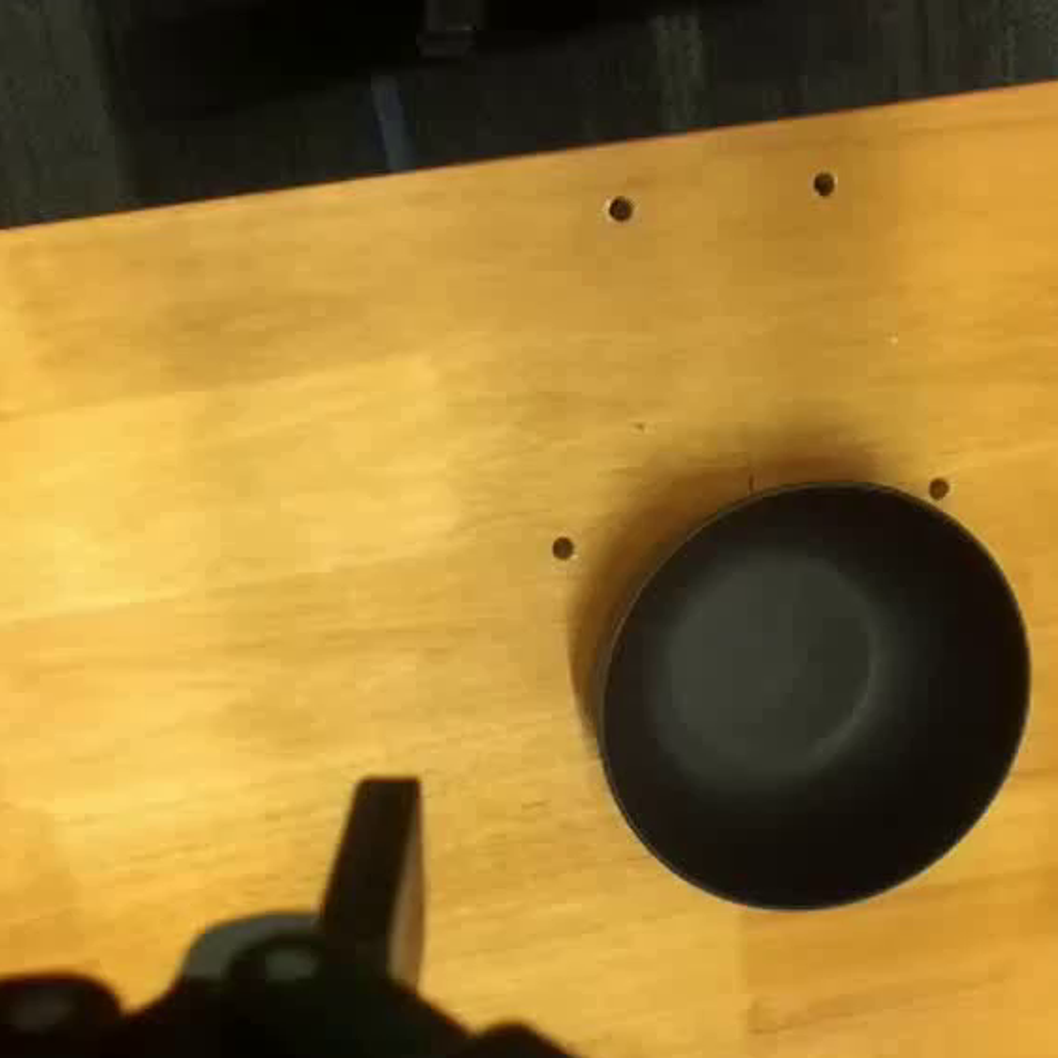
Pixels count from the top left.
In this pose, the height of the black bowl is 50 mm.
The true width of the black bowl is 173 mm.
